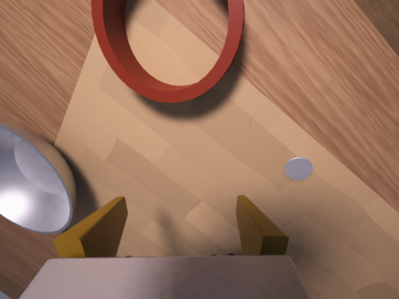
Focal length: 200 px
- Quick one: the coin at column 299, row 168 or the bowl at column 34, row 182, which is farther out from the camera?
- The more distant is the bowl.
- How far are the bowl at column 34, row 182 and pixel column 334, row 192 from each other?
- Approximately 31.3 centimeters.
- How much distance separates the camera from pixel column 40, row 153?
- It's about 16.8 centimeters away.
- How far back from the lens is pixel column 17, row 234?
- I'd estimate 31.1 centimeters.
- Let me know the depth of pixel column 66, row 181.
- Maybe 18.1 centimeters.
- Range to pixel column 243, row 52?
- That's 13.4 centimeters.
